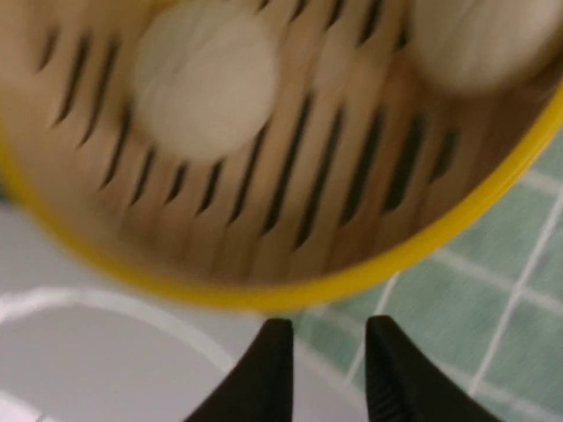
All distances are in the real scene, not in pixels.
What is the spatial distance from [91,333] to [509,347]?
18.8 cm

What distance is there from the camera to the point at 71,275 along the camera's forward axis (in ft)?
0.843

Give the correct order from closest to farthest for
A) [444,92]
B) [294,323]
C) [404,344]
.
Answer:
1. [404,344]
2. [444,92]
3. [294,323]

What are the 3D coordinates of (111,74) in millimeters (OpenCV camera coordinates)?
(-72, -58, 230)

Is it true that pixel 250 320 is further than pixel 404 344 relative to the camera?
Yes

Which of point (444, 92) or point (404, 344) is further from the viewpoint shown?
point (444, 92)

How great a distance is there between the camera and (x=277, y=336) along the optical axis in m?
0.104

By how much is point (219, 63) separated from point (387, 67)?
0.067 meters

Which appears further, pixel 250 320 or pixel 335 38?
pixel 250 320

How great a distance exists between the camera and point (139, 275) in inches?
6.64

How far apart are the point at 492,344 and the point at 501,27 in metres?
0.126

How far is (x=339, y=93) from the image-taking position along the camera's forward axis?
212 mm

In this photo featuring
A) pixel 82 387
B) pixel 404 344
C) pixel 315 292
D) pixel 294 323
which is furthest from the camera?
pixel 82 387

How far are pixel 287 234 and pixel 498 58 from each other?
102mm

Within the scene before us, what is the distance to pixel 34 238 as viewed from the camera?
25.9 cm

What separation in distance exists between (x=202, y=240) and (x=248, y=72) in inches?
2.80

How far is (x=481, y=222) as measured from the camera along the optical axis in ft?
0.726

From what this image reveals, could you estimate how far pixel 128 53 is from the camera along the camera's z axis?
230 mm

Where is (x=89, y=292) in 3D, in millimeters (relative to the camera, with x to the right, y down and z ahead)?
(-90, 39, 255)

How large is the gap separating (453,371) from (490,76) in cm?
12.2

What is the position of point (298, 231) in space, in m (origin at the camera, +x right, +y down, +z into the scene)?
(0.007, 0.009, 0.217)

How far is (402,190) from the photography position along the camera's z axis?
20.6 cm

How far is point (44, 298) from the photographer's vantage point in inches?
10.25
